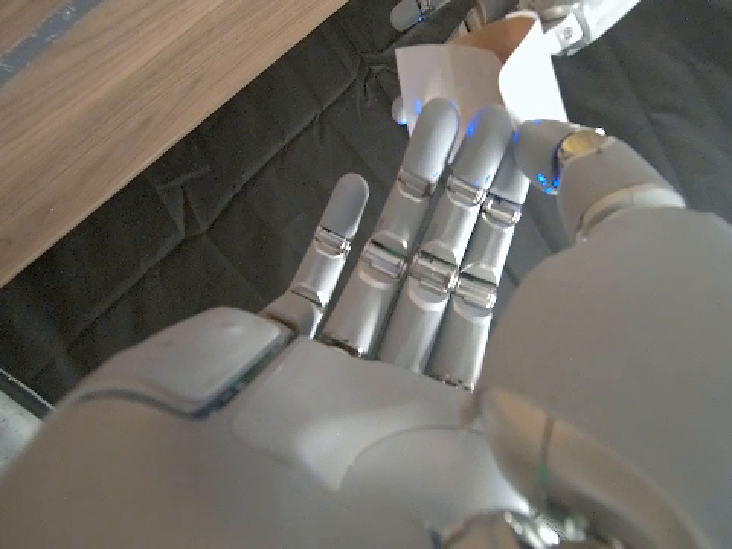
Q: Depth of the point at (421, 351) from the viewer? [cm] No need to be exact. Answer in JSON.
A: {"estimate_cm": 11}
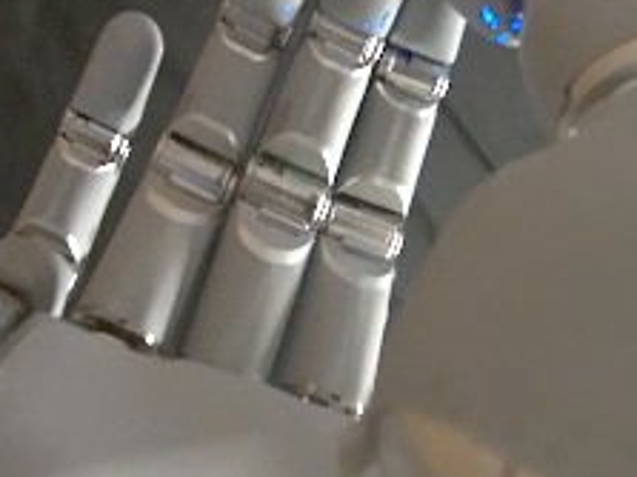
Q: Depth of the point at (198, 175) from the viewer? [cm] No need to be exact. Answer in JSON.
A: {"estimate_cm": 11}
